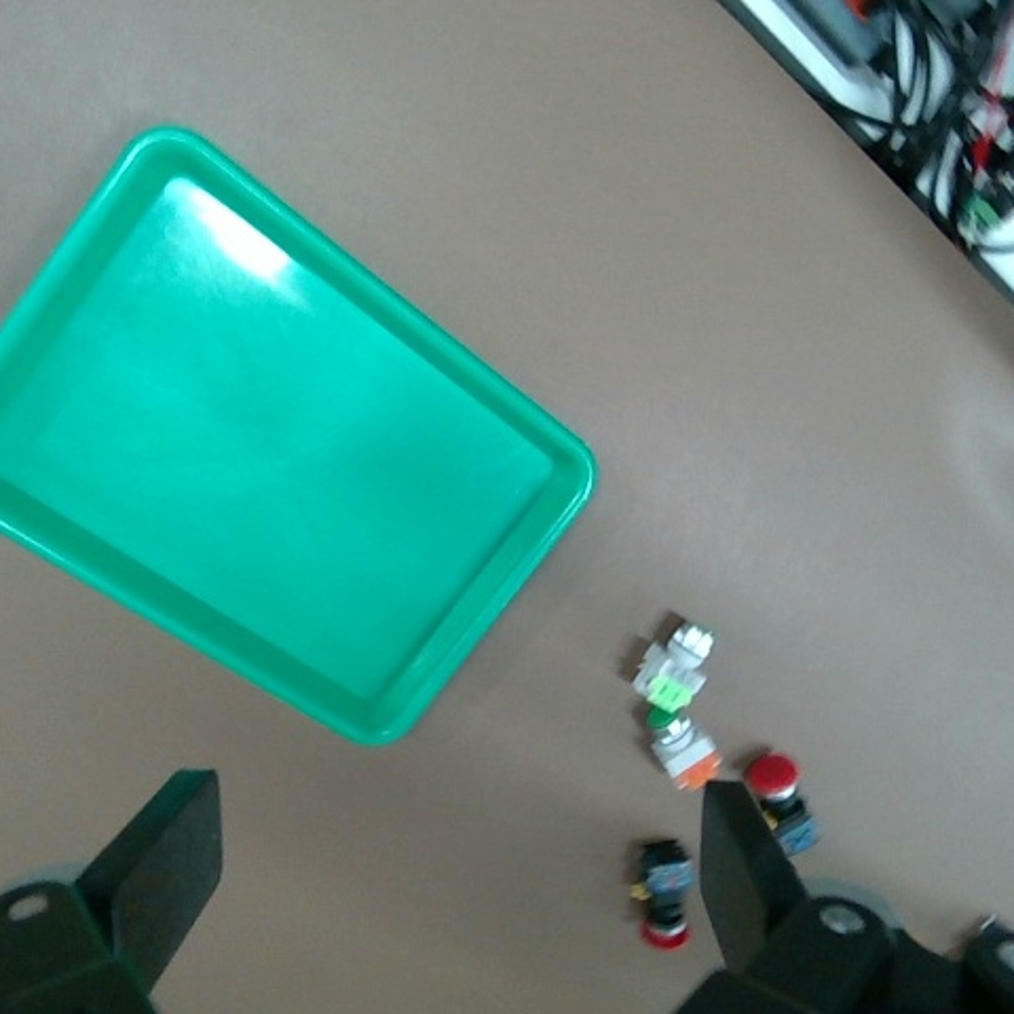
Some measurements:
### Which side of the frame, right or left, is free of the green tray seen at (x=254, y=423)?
right

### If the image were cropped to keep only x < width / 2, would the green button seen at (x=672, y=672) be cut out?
yes

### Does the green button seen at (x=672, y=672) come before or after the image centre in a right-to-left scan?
before

